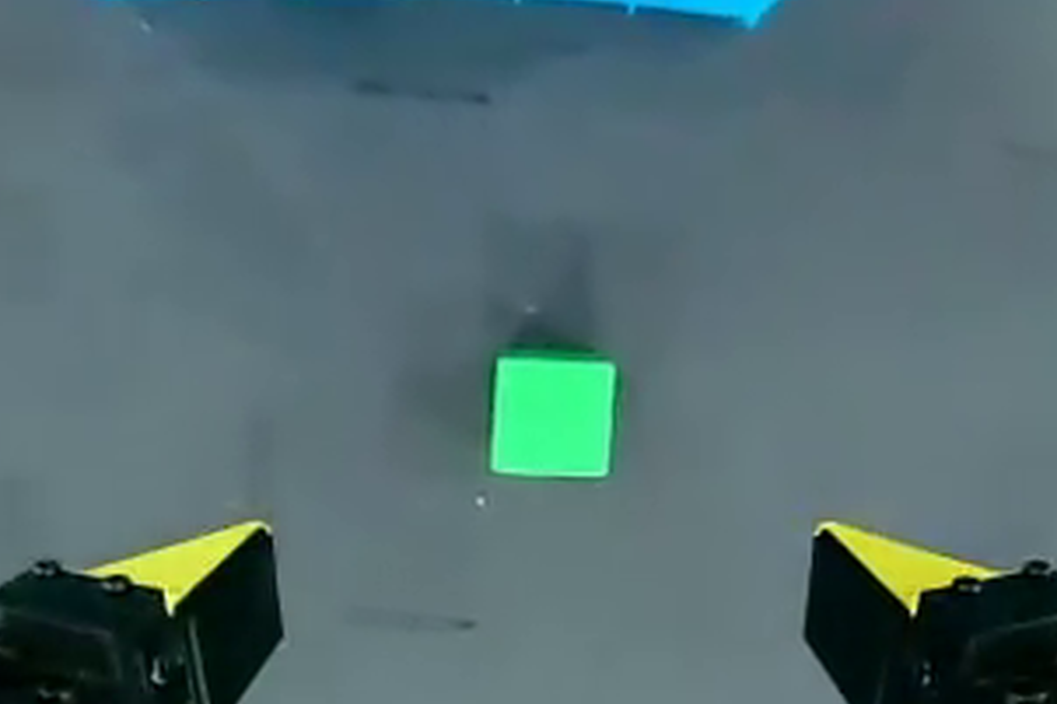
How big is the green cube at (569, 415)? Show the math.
Physical size ≈ 3.0 cm
Edges: (491, 415), (614, 415)
Size in pixels = 614 - 491 = 123 px
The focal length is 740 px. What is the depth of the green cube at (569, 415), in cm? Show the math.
Depth = focal length * physical size / size in pixels = 740 * 3.0 / 123 = 18.0 cm
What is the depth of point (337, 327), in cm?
20.4
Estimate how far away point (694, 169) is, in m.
0.21
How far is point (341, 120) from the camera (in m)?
0.20
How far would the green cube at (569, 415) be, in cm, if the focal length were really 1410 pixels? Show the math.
Depth = focal length * physical size / size in pixels = 1410 * 3.0 / 123 = 34.4 cm
